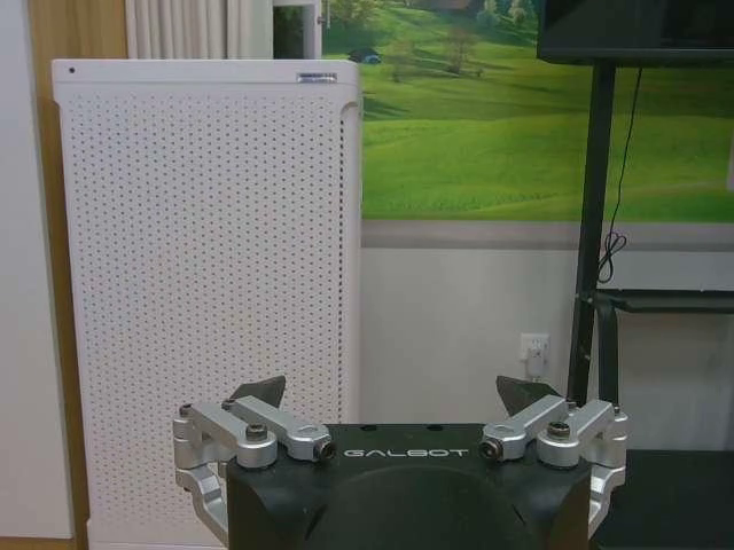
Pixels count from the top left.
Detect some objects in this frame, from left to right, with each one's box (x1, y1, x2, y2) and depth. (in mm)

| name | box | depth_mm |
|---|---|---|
| white perforated panel | [55, 62, 359, 544] | 845 |
| white curtain | [126, 0, 273, 60] | 1146 |
| green landscape picture | [325, 0, 734, 222] | 1295 |
| white power outlet | [520, 333, 549, 379] | 1367 |
| white plug | [526, 347, 546, 382] | 1360 |
| black tv screen | [538, 0, 734, 65] | 1005 |
| black tv stand | [567, 61, 734, 550] | 1137 |
| black cable | [598, 68, 642, 284] | 1266 |

